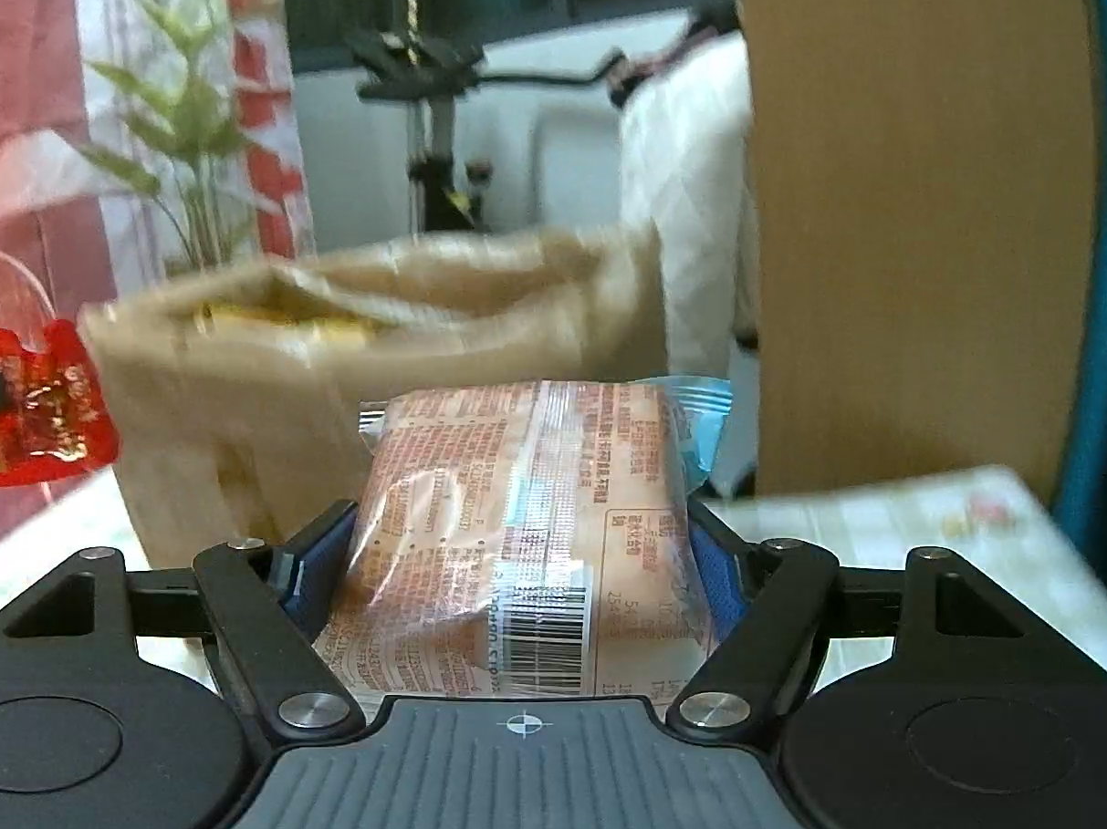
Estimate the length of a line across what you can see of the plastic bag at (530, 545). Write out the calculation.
True span ≈ 5.9 cm
Endpoints: (351, 545), (688, 545)
Apparent span = 688 - 351 = 337 px
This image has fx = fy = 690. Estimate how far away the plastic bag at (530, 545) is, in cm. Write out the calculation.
Distance from the camera = focal length × true span / apparent span = 690 × 5.9 / 337 = 12.1 cm
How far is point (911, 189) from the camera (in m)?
0.501
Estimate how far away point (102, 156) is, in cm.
92.3
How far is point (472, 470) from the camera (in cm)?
12.6
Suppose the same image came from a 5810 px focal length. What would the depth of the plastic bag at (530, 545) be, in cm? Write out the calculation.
Distance from the camera = focal length × true span / apparent span = 5810 × 5.9 / 337 = 101.7 cm
